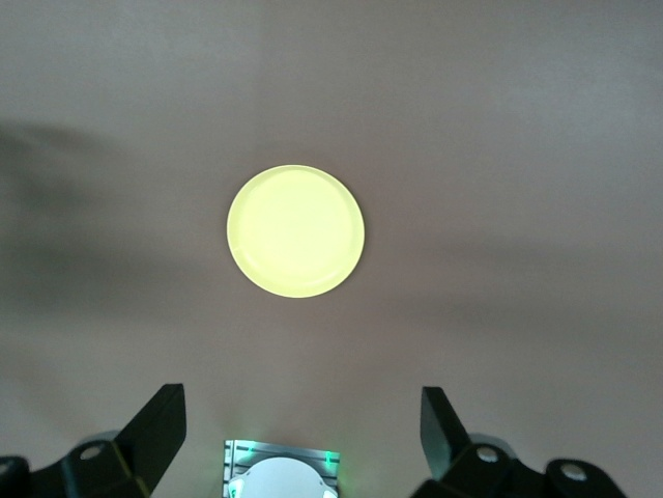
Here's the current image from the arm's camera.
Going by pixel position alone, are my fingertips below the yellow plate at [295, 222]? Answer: yes
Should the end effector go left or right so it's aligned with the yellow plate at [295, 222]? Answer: left
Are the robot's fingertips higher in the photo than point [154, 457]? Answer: yes
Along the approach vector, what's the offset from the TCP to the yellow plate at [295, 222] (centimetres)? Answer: 39.7 centimeters
